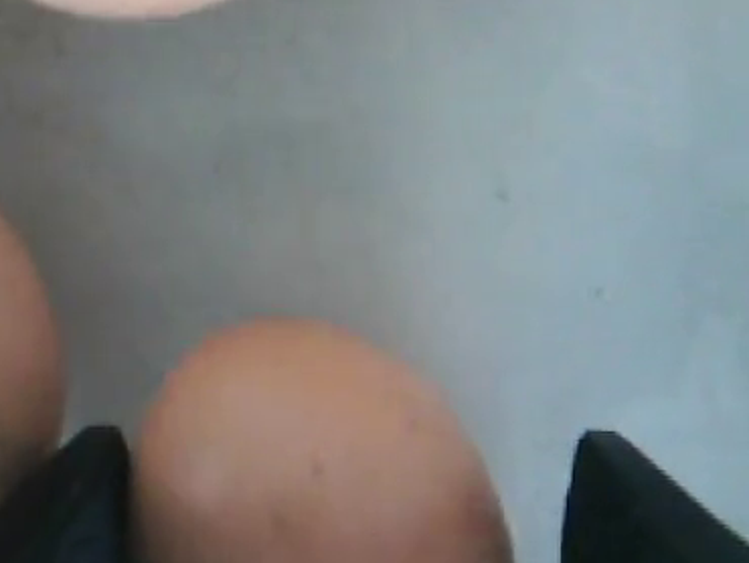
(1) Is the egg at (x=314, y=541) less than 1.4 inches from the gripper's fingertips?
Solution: Yes
